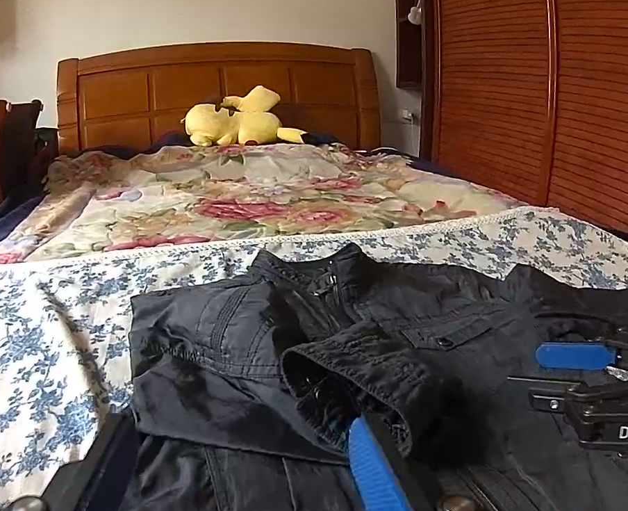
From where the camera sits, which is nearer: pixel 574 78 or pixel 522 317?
pixel 522 317

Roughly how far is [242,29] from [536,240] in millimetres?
1624

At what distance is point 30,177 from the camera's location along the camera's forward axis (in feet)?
4.038

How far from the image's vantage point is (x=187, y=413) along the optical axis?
311mm

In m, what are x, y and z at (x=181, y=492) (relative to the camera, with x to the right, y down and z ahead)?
(-0.086, 0.160, 0.246)

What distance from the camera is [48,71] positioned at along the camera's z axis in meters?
1.562

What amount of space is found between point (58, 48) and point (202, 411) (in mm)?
1960

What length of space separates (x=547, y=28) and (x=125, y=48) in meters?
1.691

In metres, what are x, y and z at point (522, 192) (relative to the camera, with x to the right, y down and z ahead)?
(0.687, -0.222, 1.270)

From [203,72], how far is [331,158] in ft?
2.316

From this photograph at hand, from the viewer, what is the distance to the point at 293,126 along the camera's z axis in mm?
1875

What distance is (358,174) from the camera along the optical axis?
147.4cm

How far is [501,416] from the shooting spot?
13.43 inches

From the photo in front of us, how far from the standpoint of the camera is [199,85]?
5.684 feet

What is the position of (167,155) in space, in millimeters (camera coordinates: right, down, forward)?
(-523, -379, 1474)

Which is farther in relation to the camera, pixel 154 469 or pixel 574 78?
pixel 574 78

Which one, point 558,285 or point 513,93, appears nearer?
point 558,285

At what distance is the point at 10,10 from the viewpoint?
1375 mm

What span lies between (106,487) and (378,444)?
0.066 metres

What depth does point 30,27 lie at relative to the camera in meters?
1.449

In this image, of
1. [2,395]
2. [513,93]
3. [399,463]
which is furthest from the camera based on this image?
[513,93]

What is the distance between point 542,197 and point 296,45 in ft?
4.246

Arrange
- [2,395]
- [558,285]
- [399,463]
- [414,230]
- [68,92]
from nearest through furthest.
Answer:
[399,463], [2,395], [558,285], [414,230], [68,92]
